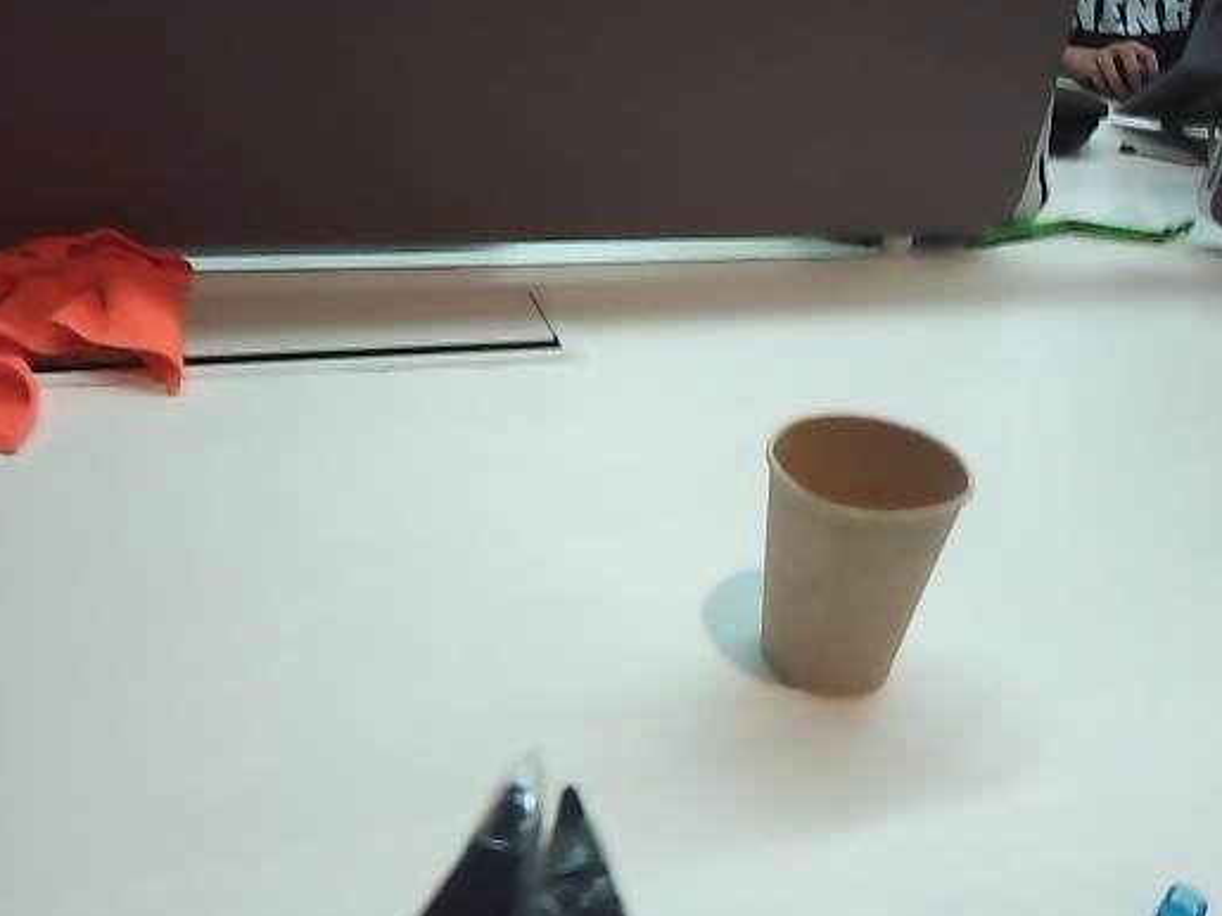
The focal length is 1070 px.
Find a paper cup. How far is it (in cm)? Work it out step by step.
Position in the image: (867, 492)
Endpoints: (860, 693), (871, 418)
Span in pixels = sqrt((871 - 860)**2 + (693 - 418)**2) = 275 px
Physical span ~ 10.5 cm
Distance = focal length * physical span / span in pixels = 1070 * 10.5 / 275 = 40.9 cm
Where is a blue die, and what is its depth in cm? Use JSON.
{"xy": [1182, 907], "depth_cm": 32.9}
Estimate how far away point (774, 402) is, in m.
0.621
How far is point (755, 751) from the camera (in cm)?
38.2
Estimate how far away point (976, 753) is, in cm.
39.2
